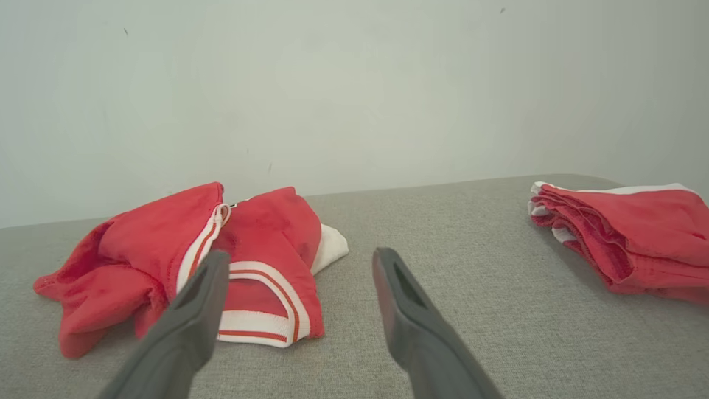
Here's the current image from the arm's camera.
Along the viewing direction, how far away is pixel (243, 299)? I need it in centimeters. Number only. 24.3
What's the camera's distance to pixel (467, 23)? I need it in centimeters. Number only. 59.7
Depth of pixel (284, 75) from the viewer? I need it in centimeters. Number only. 60.8
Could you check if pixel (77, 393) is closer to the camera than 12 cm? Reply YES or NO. NO
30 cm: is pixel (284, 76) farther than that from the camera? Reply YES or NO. YES
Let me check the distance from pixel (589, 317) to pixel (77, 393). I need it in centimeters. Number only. 34.7
